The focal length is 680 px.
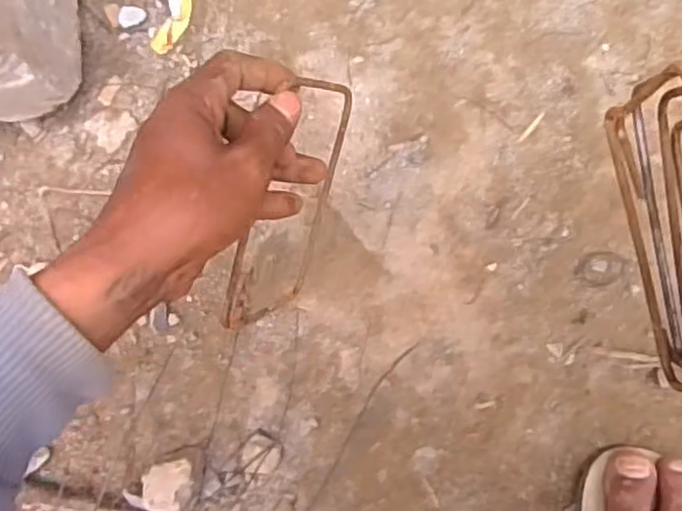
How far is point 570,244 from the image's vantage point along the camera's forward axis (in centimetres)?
52.2

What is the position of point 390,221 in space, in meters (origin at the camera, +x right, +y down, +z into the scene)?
(0.038, -0.026, 0.522)

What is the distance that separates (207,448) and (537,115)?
1.218 ft

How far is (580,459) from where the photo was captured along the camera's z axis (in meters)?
0.502

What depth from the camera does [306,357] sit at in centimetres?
52.9

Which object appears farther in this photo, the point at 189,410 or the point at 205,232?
the point at 189,410

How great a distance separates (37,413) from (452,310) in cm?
31.7

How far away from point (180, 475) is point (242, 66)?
318 millimetres

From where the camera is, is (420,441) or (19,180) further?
(19,180)

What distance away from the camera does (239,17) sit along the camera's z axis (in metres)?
0.566

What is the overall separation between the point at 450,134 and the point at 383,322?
15.5 cm

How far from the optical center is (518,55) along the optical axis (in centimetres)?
53.8

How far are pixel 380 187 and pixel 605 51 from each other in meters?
0.210

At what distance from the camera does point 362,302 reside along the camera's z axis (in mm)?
517

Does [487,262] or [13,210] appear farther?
[13,210]

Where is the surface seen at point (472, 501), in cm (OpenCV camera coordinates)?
(9.9, 18.4, 51.6)

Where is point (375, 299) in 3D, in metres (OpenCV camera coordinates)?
(0.026, 0.033, 0.517)

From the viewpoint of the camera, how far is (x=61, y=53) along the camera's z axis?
52.5 cm

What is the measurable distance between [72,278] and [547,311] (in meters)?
0.367

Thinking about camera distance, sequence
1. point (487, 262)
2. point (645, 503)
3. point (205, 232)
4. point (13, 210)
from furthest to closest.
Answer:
point (13, 210) → point (487, 262) → point (645, 503) → point (205, 232)

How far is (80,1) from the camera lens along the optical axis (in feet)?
1.890

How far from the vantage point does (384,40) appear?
54.1 cm

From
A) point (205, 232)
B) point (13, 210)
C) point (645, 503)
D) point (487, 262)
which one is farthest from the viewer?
point (13, 210)
